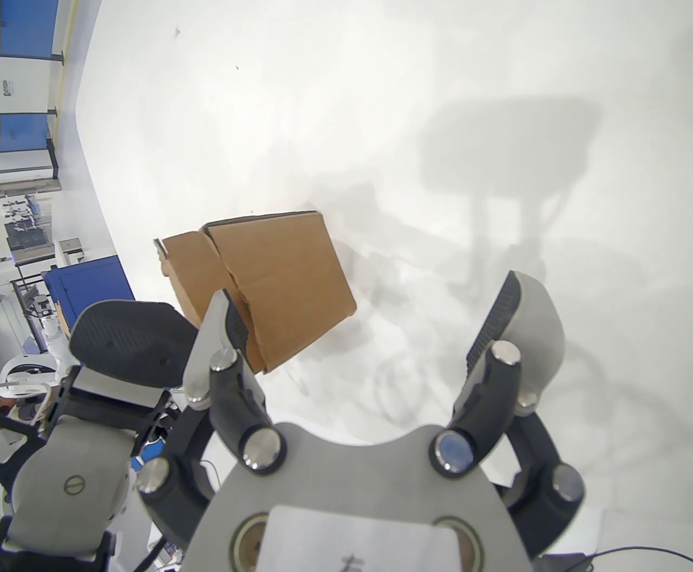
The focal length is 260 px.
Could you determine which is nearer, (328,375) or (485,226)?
(485,226)

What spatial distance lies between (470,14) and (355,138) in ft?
0.249

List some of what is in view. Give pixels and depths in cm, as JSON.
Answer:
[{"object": "brown carton", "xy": [282, 283], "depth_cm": 14.7}]

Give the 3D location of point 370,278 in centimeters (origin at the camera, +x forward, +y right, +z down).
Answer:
(17.9, 1.0, 0.0)

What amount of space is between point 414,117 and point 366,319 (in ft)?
0.425

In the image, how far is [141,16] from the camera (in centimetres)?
25.0

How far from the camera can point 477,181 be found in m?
0.125

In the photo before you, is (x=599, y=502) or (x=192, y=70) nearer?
(x=599, y=502)

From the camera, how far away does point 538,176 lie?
11.2 centimetres

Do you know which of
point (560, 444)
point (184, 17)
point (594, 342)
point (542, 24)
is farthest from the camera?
point (184, 17)

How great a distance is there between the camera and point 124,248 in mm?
523

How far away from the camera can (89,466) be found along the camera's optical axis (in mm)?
110

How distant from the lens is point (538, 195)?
11.4 centimetres

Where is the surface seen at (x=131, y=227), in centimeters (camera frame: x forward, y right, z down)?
(45.2, -41.8, -9.3)

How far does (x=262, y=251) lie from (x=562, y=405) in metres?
0.178

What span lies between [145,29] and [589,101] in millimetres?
416

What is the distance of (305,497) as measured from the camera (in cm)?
5.2

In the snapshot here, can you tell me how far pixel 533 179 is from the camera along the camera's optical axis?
11.3 cm
